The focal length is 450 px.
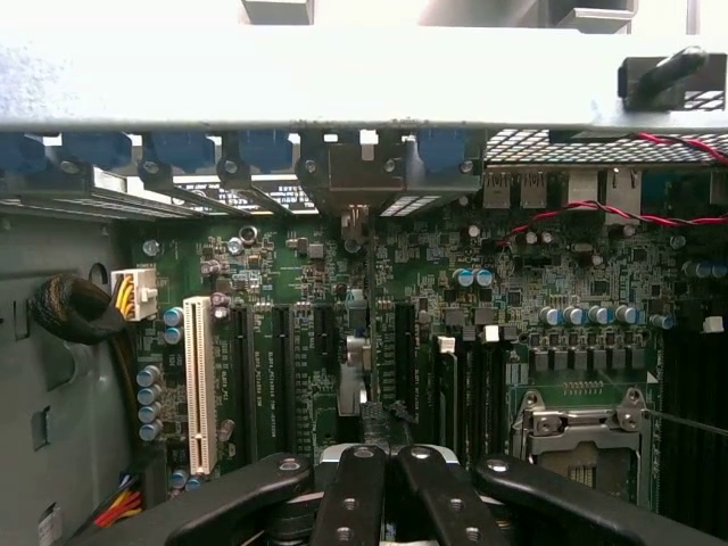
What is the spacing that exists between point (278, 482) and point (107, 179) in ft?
0.302

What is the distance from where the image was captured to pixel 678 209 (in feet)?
0.761

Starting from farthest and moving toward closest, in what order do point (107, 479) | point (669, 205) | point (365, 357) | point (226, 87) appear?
point (669, 205) → point (107, 479) → point (365, 357) → point (226, 87)

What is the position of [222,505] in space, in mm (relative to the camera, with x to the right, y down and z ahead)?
(-26, 43, 83)

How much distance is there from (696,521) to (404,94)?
0.956 ft

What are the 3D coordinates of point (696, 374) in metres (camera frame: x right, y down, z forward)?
(0.179, 0.052, 0.237)

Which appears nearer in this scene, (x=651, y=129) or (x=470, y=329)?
(x=651, y=129)

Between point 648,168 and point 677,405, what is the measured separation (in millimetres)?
130

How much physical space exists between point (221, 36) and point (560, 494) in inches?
4.15

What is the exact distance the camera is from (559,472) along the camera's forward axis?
236 mm

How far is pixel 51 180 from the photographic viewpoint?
0.114 metres

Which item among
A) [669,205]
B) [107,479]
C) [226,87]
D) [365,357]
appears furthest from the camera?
[669,205]

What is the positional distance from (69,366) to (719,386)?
318 mm

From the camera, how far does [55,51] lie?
7.2cm

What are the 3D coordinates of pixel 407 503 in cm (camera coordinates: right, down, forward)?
(1.0, 4.8, 9.5)

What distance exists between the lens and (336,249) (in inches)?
8.92

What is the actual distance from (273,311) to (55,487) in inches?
4.42

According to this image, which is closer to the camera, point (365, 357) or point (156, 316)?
point (365, 357)

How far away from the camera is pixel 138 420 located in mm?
223

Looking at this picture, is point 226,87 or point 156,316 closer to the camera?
point 226,87

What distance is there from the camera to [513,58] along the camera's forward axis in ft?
0.248

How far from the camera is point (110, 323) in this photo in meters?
0.179

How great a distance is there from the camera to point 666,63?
0.073m
